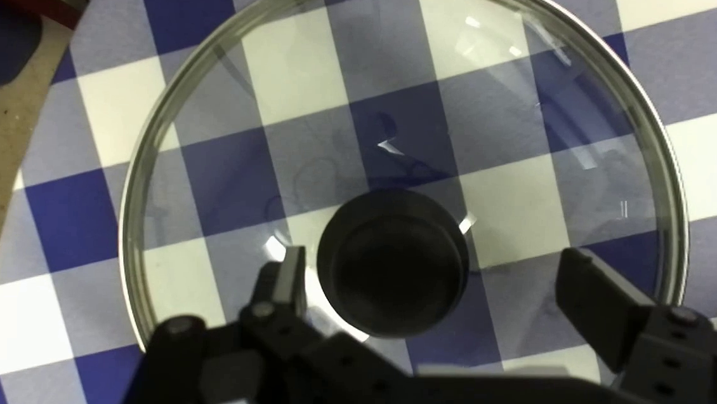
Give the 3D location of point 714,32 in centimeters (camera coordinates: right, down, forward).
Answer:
(14.8, -7.1, 20.2)

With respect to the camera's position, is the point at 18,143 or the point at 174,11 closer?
the point at 174,11

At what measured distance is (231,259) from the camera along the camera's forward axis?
0.218m

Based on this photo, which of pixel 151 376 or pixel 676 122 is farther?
pixel 676 122

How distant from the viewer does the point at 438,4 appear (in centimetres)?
20.5

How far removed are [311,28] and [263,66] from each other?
27 millimetres

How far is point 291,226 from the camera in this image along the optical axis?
0.216 meters

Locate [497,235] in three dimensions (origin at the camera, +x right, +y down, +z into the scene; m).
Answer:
(0.062, 0.015, 0.211)

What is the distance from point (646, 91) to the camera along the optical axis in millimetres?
205

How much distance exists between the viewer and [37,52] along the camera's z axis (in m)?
0.930

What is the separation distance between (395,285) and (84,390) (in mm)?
178

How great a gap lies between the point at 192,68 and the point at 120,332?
0.435 feet

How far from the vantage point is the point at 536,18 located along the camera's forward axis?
0.202 meters

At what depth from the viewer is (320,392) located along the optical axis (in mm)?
91

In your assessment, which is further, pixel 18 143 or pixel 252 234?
pixel 18 143

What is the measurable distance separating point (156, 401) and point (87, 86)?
185mm

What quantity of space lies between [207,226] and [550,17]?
0.581 feet

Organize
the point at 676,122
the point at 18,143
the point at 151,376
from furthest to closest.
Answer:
the point at 18,143 → the point at 676,122 → the point at 151,376

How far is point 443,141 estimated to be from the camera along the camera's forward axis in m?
0.209

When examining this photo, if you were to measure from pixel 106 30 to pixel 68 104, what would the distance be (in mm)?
39

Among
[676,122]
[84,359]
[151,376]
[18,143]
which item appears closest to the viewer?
[151,376]

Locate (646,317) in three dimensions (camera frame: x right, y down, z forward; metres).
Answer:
(0.076, 0.031, 0.125)

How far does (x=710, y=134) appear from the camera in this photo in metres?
0.205
